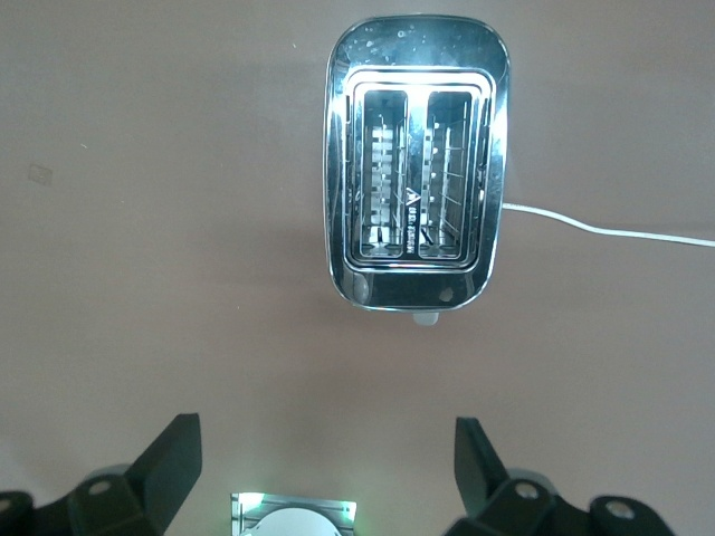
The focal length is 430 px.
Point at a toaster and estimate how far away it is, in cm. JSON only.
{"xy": [416, 162], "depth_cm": 36.9}
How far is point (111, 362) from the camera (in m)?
0.621
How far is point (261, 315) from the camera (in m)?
0.596
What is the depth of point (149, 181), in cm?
55.2
